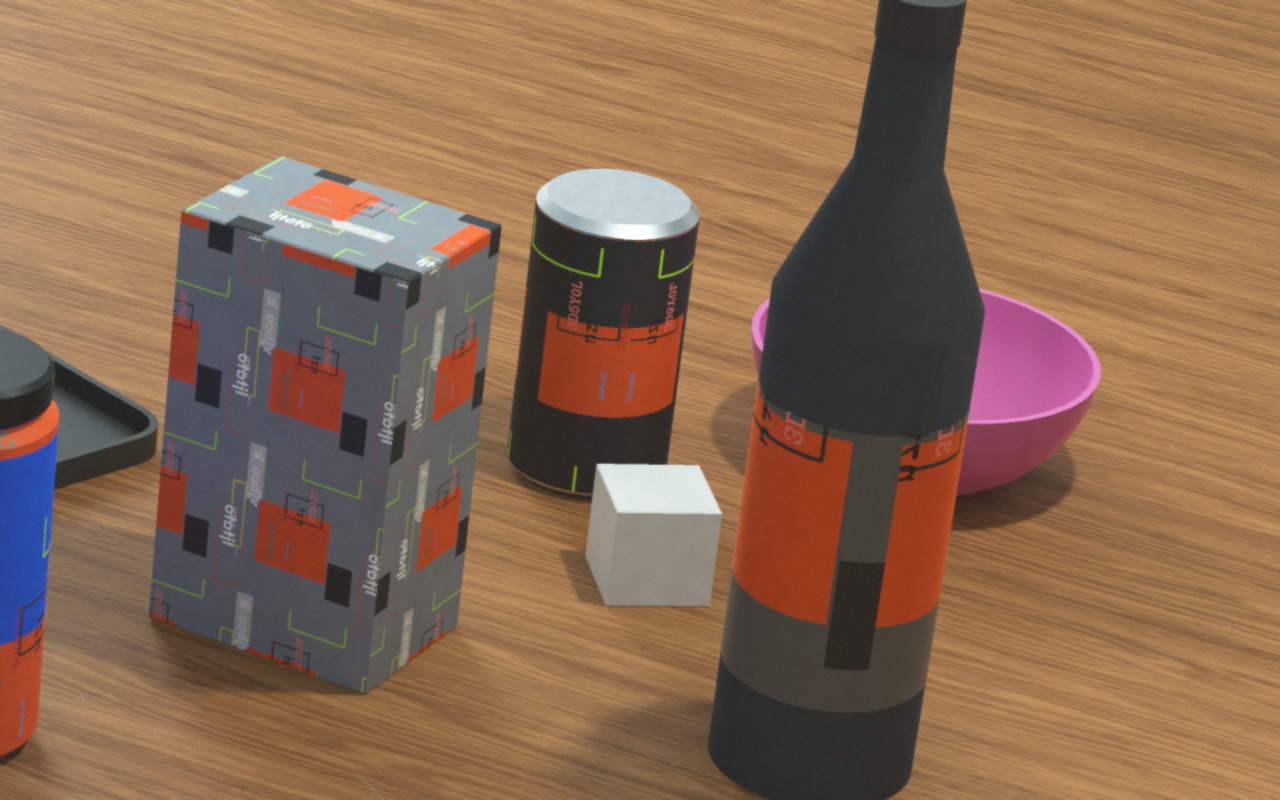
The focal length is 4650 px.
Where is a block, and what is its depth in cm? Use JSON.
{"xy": [653, 535], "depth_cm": 179.7}
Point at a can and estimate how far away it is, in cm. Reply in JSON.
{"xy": [601, 327], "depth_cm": 185.3}
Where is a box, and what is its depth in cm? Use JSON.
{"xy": [322, 420], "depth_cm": 168.7}
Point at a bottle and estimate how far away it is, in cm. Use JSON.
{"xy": [855, 450], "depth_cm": 162.2}
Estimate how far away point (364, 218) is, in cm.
169.6
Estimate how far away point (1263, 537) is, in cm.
193.2
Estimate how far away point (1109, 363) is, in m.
2.077
